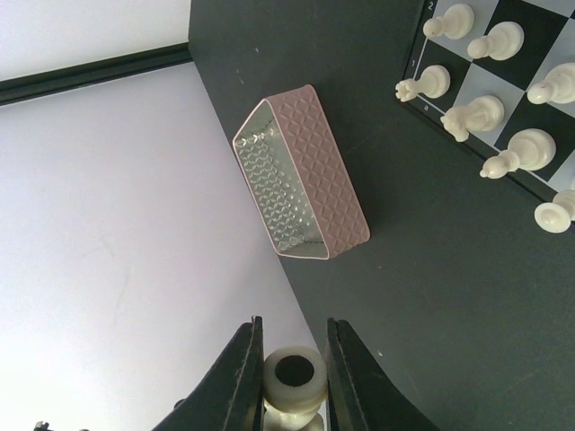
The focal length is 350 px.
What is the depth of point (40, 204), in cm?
63.3
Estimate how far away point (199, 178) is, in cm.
72.7
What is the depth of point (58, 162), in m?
0.651
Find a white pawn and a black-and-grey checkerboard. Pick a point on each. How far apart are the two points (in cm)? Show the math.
White pawn: pixel (530, 152), depth ≈ 15.8 cm
Black-and-grey checkerboard: pixel (545, 20), depth ≈ 14.4 cm
Gap in the image plane ≈ 5.2 cm
Depth gap = 15.8 - 14.4 = 1.4 cm
Straight-line distance = sqrt(gap in the image plane^2 + depth gap^2) = sqrt(5.2^2 + 1.4^2) = 5.4 cm
